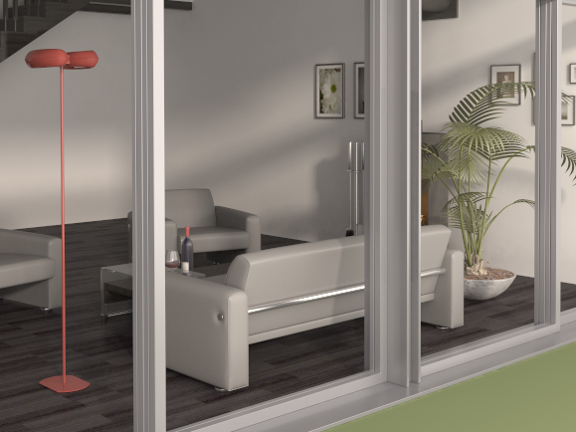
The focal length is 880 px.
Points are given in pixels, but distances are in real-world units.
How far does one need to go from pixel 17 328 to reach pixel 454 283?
2.91m

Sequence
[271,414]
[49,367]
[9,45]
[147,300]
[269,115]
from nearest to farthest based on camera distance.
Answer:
[147,300] → [271,414] → [49,367] → [9,45] → [269,115]

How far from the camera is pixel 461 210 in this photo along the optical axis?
6915 millimetres

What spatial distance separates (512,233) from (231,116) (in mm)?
3845

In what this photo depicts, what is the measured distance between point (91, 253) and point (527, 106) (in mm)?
4396

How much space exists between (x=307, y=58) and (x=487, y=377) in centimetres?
522

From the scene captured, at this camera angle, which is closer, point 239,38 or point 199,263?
point 199,263

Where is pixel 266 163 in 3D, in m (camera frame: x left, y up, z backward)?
(0.25, 0.60, -10.13)

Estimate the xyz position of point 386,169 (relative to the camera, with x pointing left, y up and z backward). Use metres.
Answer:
(-0.52, 0.25, -4.74)

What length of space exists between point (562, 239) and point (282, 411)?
13.6 feet

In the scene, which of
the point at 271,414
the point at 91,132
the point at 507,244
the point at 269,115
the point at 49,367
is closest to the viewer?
the point at 271,414

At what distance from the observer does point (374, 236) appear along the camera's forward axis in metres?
4.79

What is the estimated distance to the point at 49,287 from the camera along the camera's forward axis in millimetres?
6311

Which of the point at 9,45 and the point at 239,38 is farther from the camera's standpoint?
the point at 239,38

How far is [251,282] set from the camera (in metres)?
4.71

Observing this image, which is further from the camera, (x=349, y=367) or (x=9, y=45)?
(x=9, y=45)

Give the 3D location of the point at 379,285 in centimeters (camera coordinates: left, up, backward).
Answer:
(-48, -36, -479)

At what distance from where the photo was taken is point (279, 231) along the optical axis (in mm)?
10084

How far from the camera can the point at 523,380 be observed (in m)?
5.04

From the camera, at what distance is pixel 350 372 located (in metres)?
5.10

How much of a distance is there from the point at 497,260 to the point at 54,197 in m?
5.49

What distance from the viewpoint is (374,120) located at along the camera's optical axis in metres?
4.71

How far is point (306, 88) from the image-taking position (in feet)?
31.4
